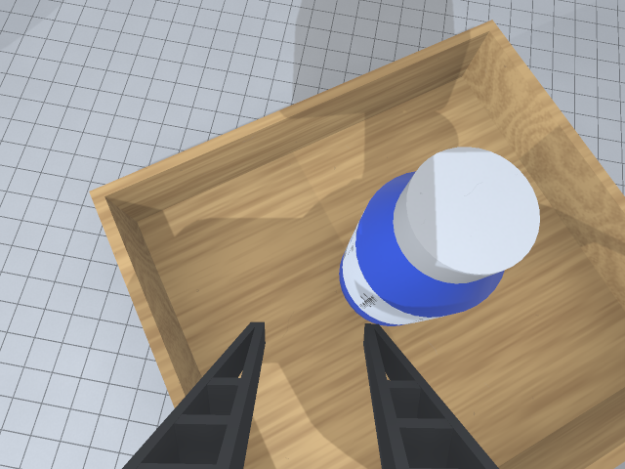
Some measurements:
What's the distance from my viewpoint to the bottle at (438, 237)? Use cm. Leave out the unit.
8.8
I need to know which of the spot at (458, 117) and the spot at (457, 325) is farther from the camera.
spot at (458, 117)
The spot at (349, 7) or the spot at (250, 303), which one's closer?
spot at (250, 303)
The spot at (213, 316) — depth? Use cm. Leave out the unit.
16.7
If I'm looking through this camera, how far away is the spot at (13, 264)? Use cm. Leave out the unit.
17.3
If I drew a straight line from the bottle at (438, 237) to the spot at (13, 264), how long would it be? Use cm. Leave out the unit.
17.8
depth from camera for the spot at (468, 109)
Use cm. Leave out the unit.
19.8
